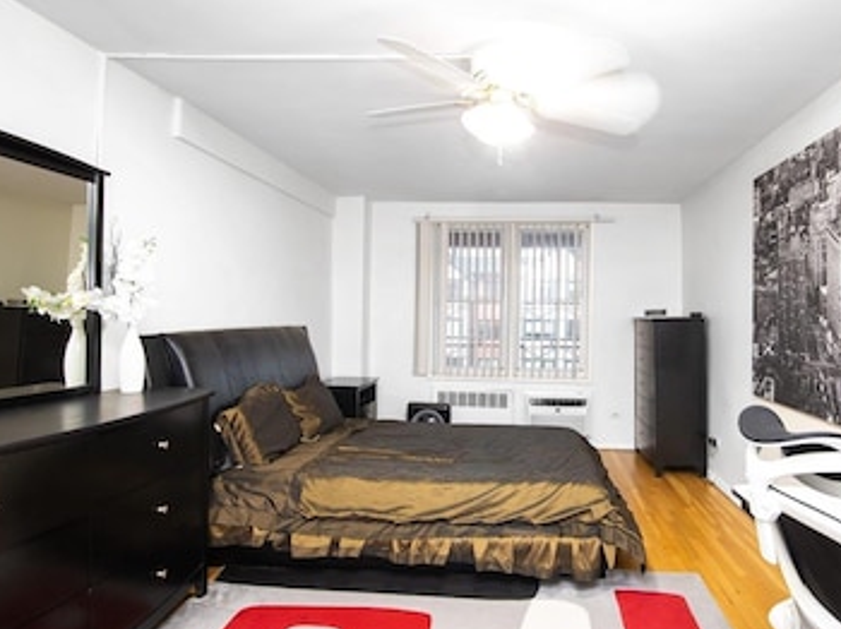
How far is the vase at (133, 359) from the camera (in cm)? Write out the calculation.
Edges: (132, 326), (132, 393)
Physical size ≈ 30.3 cm
Apparent size = 393 - 326 = 67 px
Focal length ≈ 530 px
Depth = focal length · physical size / apparent size = 530 · 30.3 / 67 = 239.7 cm
